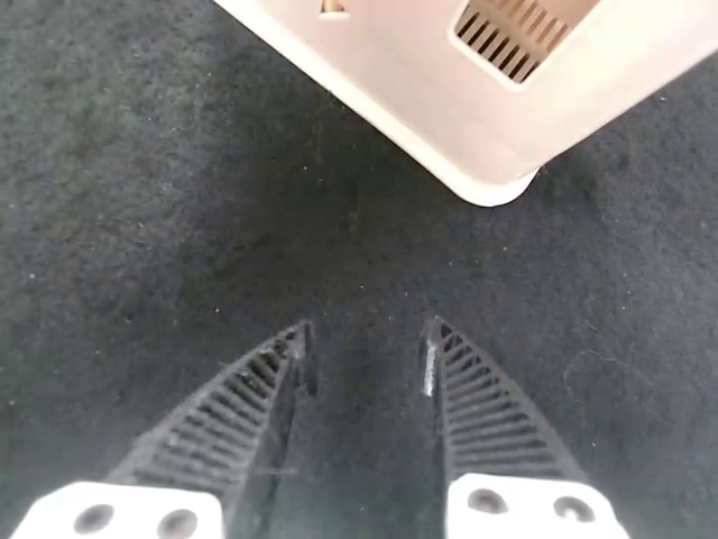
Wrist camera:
Tell me: point 360,60 or point 138,389, which is nearer the camera?
A. point 138,389
B. point 360,60
A
Depth reading at the basket at 471,91?
A. 10.7 inches
B. 18.5 inches
C. 3.6 inches
D. 6.2 inches
D
Point 264,218 is how far from the camera?
A. 6.4 inches
B. 4.2 inches
A
If you measured from the camera, would point 559,85 or point 244,420 be closer?
A. point 559,85
B. point 244,420
B
